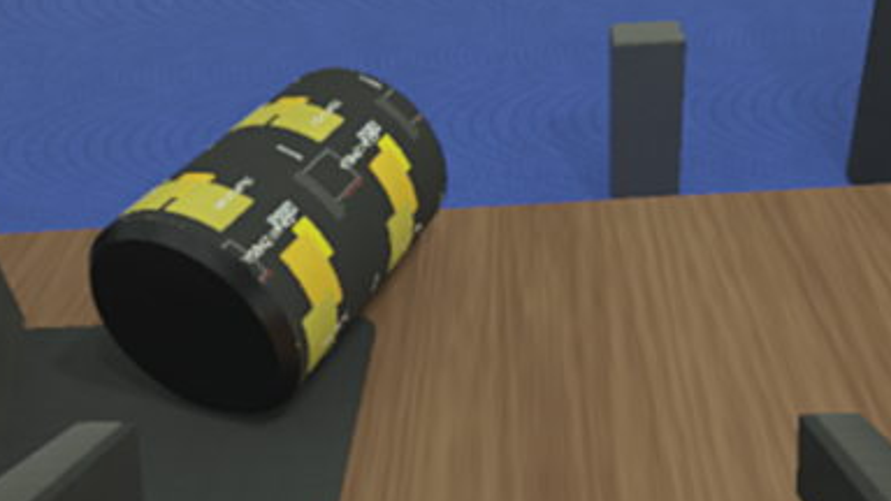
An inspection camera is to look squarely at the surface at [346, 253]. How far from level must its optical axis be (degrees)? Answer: 14 degrees
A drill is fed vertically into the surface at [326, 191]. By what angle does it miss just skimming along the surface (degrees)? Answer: 44 degrees
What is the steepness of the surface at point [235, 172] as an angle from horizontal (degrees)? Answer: 8 degrees
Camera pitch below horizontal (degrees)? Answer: 36 degrees
